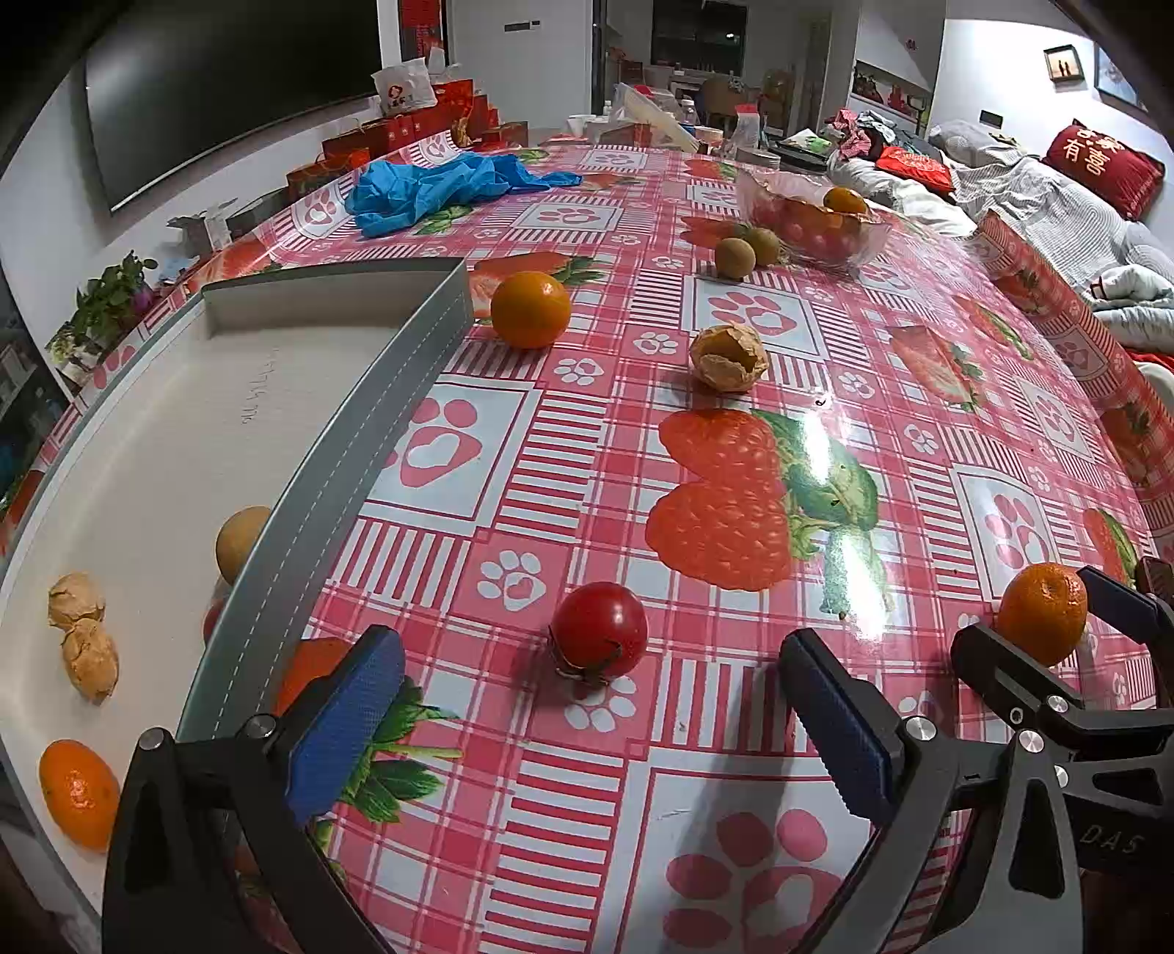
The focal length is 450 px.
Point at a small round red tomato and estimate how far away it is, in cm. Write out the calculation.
Pixel: (599, 633)
Edges: (551, 649), (647, 619)
Span in pixels = sqrt((647 - 551)^2 + (649 - 619)^2) = 101 px
Physical span ≈ 2.3 cm
Distance from the camera = focal length * physical span / span in pixels = 450 * 2.3 / 101 = 10.2 cm
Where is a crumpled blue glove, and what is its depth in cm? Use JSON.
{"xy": [441, 188], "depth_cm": 29.4}
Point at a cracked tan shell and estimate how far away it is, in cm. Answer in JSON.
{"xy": [728, 358], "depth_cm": 16.0}
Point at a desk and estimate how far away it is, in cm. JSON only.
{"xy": [918, 412], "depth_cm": 17.5}
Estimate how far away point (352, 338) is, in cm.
19.1
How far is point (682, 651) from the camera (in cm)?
11.4
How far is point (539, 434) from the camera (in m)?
0.158
